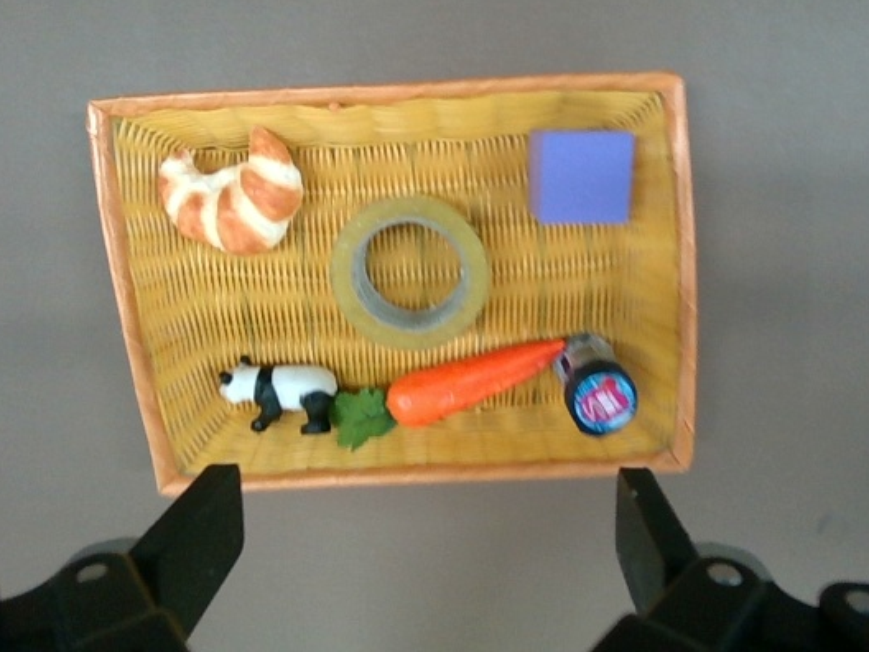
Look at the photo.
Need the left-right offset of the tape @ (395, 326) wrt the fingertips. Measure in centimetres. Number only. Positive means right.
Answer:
-4.3
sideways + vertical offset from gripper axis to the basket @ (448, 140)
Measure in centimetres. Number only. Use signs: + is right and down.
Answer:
(-0.6, -12.6)
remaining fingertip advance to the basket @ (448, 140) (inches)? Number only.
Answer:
12.8
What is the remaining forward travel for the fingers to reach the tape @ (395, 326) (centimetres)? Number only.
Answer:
29.8
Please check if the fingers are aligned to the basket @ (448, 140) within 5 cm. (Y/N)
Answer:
N
